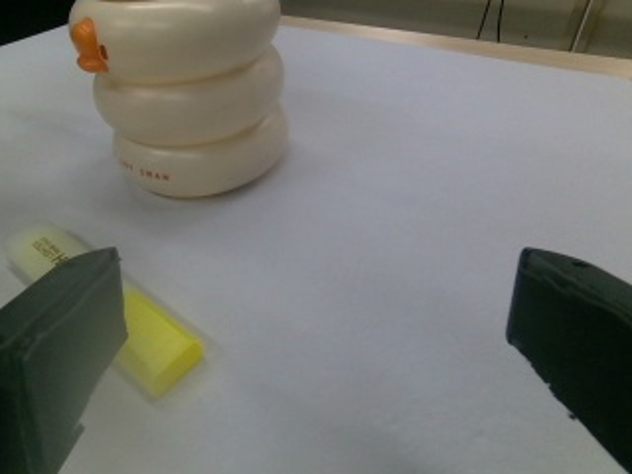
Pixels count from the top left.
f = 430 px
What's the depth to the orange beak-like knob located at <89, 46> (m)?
Maybe 0.174 meters.
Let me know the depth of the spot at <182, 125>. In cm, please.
Approximately 19.7 centimeters.
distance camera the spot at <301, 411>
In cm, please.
I'd estimate 14.2 centimeters.
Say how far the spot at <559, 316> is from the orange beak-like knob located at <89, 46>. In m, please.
That's roughly 0.193 meters.
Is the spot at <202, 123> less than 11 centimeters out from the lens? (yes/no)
no
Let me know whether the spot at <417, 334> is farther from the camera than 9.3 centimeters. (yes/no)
yes
